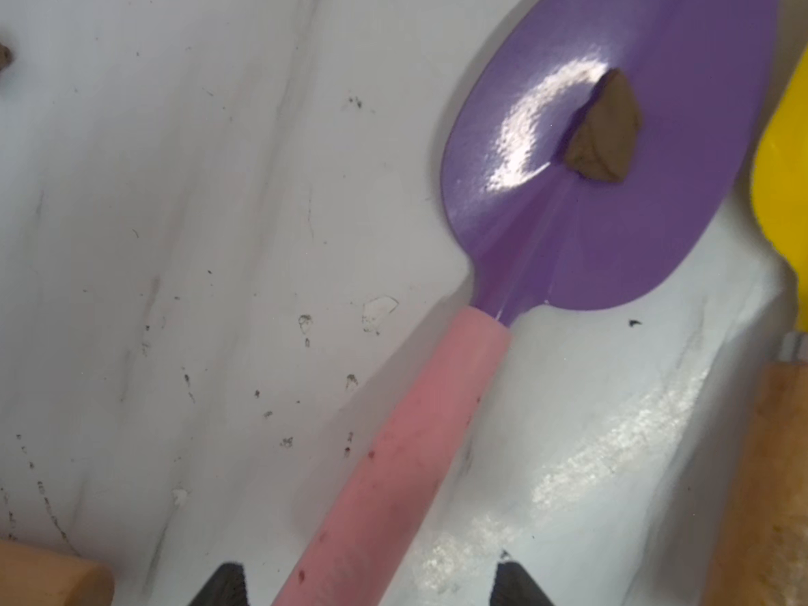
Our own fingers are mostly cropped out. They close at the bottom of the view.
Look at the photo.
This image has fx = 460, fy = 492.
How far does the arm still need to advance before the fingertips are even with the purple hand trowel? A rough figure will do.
3 inches

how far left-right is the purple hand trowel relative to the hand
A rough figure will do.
3 inches to the right

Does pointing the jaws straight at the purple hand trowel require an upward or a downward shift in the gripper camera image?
up

